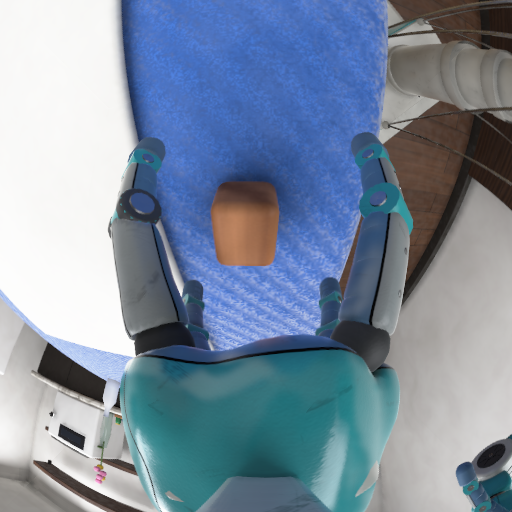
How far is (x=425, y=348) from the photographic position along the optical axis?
1.166 meters

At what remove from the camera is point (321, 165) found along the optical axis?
0.152m

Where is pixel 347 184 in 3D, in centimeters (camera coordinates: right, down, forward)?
(7.5, -5.9, 16.1)

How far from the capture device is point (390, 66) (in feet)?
1.191

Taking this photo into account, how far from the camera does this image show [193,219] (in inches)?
7.33

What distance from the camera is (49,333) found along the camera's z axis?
1.364ft

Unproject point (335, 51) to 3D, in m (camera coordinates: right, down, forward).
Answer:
(0.052, -0.134, 0.091)

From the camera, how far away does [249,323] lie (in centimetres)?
30.9

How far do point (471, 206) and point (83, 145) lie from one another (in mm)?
1524

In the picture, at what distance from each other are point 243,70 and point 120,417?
2190mm

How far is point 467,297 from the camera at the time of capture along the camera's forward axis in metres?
0.829

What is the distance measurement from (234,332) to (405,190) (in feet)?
3.623

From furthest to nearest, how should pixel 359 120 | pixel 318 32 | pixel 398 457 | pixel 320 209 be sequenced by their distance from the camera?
pixel 398 457, pixel 320 209, pixel 359 120, pixel 318 32

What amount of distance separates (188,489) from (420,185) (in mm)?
1305

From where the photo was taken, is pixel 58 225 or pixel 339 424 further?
pixel 58 225

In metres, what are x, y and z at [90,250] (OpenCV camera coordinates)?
(-0.181, -0.006, 0.191)

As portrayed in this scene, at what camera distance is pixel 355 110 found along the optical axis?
0.120 meters

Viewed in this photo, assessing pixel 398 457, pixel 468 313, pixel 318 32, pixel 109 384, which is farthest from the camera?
pixel 398 457

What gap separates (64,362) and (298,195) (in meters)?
2.692

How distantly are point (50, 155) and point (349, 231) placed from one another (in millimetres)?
288

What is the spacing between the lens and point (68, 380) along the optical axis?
4.380 feet

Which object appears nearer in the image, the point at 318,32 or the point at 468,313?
the point at 318,32

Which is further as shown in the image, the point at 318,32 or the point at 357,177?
the point at 357,177
